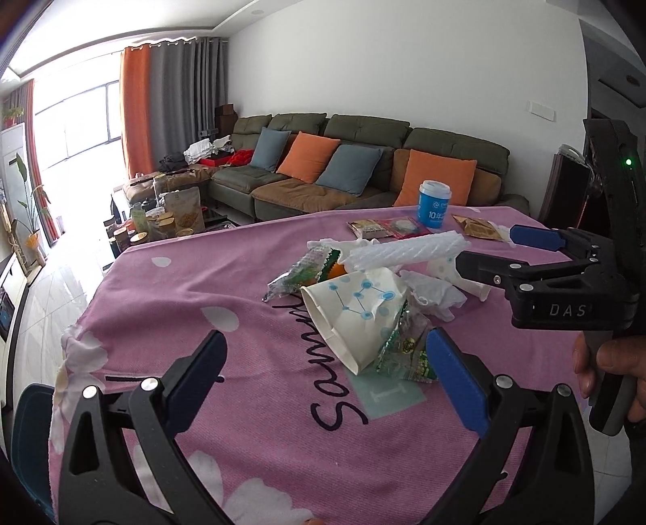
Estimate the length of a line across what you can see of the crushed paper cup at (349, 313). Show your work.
Physical size ≈ 8.0 cm
Edges: (322, 337), (395, 274)
Size in pixels = √((395 - 322)² + (337 - 274)²) = 96 px
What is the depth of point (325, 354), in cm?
19.1
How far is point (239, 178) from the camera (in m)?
1.768
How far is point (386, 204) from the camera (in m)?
1.346
